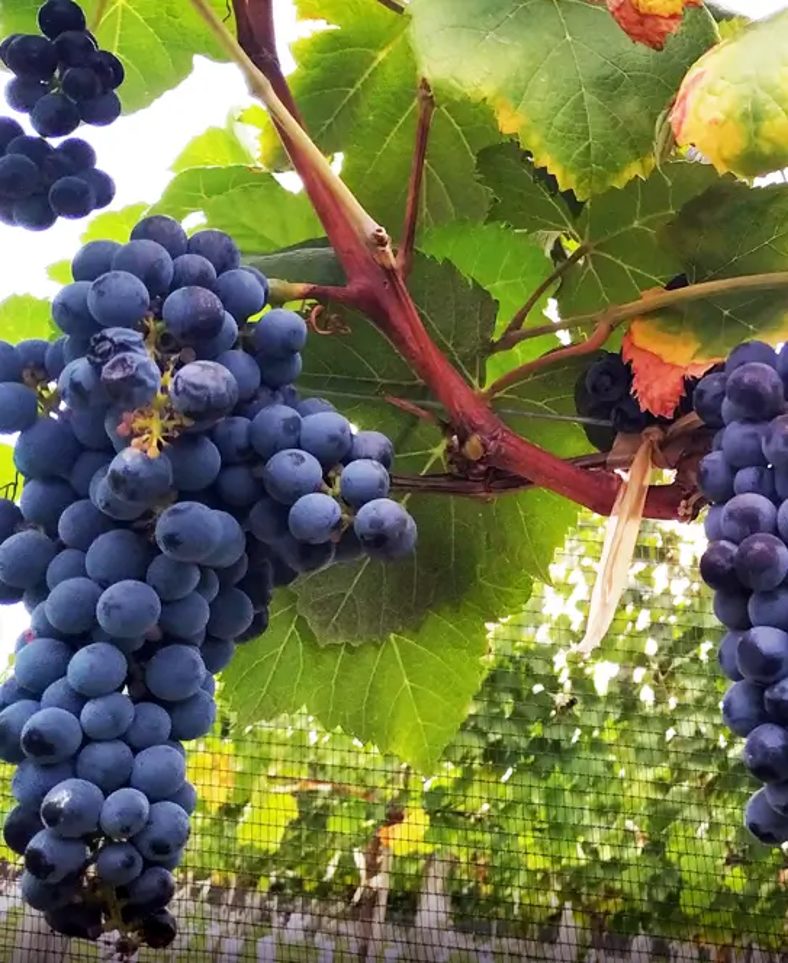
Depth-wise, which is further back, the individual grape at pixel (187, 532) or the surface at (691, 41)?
For the individual grape at pixel (187, 532) versus the surface at (691, 41), the deeper object is the surface at (691, 41).
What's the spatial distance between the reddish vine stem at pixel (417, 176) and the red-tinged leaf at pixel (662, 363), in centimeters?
The 3D distance between the reddish vine stem at pixel (417, 176) and the red-tinged leaf at pixel (662, 363) comes to 9.4 cm.
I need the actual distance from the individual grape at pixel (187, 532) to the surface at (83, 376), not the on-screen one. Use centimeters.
The estimated distance from the surface at (83, 376) to the individual grape at pixel (187, 532) is 4.4 cm.
